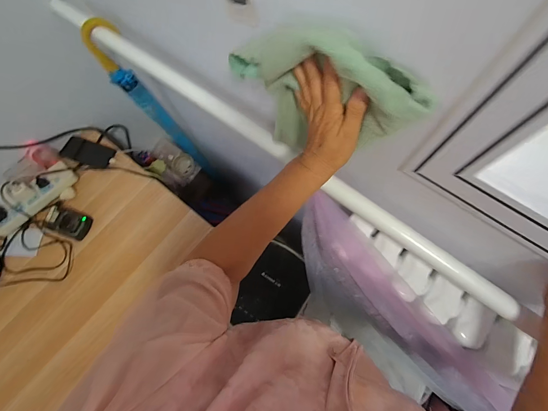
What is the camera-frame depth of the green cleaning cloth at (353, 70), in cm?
36.8
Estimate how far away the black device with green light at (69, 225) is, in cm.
75.3
